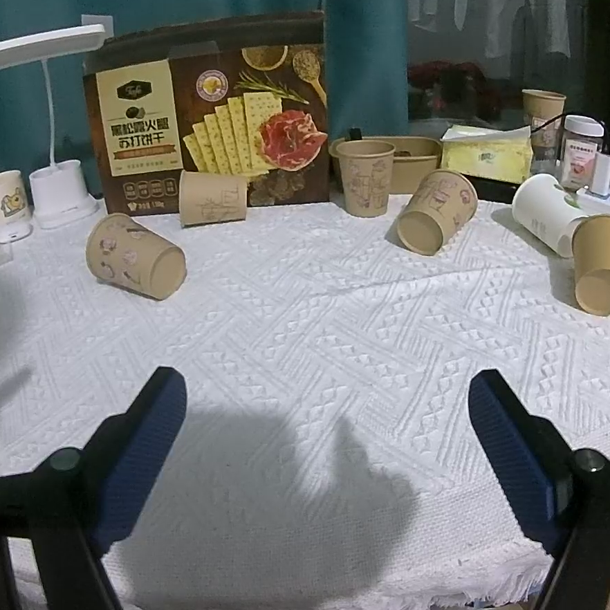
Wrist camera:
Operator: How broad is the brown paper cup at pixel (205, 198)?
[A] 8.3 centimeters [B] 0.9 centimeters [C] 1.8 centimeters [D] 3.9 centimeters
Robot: [A] 8.3 centimeters
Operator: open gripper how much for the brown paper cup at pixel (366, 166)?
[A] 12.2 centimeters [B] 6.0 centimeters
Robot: [B] 6.0 centimeters
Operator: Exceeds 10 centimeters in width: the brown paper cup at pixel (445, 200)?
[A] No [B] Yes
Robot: [A] No
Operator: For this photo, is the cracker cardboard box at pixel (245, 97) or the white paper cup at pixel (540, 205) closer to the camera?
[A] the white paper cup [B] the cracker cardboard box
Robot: [A] the white paper cup
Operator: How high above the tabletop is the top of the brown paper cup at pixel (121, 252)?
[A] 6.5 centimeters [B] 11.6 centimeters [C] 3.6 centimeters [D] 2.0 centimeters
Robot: [A] 6.5 centimeters
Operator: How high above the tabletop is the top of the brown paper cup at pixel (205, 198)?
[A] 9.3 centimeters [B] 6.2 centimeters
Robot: [B] 6.2 centimeters
